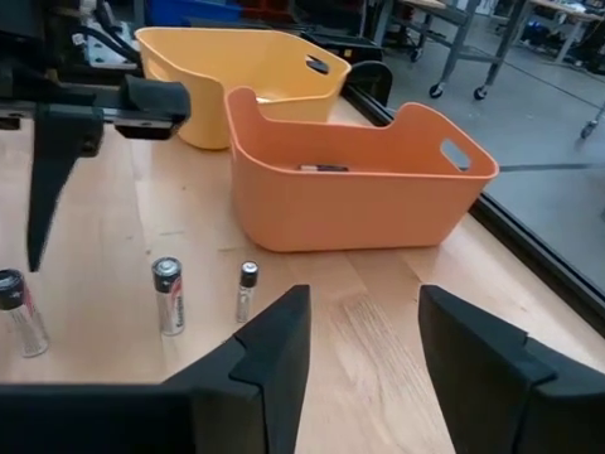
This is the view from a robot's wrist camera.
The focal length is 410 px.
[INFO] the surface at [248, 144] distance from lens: 37 centimetres.
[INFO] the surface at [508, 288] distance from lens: 32 centimetres.
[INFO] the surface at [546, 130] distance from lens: 340 centimetres.
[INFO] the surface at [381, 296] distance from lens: 29 centimetres.
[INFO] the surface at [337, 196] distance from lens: 27 centimetres.
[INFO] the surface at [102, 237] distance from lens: 29 centimetres.
